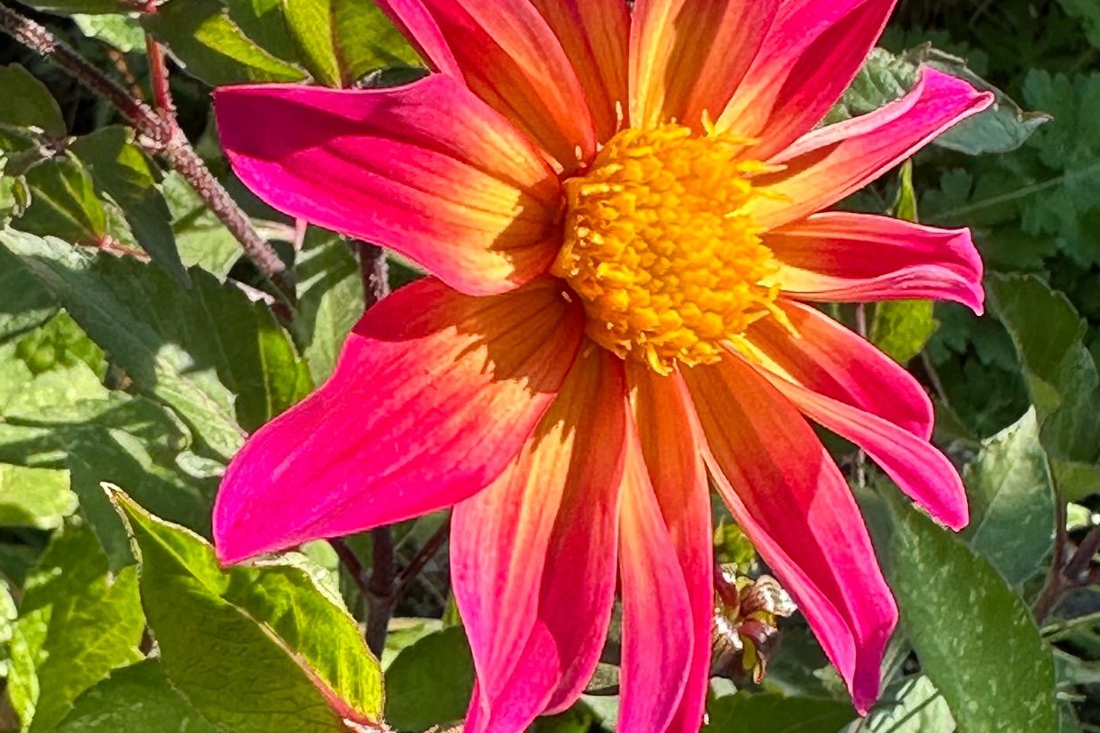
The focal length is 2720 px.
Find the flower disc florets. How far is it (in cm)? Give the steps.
Position in the image: (667, 246)
Endpoints: (651, 127), (683, 363)
Size in pixels = sqrt((683 - 651)**2 + (363 - 127)**2) = 238 px
Real size ~ 2.1 cm
Distance from the camera = focal length * real size / size in pixels = 2720 * 2.1 / 238 = 24.0 cm
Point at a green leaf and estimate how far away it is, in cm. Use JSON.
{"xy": [981, 670], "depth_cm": 27.4}
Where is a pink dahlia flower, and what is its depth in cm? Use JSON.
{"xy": [605, 265], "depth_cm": 23.8}
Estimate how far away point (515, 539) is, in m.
0.23
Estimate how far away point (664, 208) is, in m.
0.24
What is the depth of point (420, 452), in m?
0.22
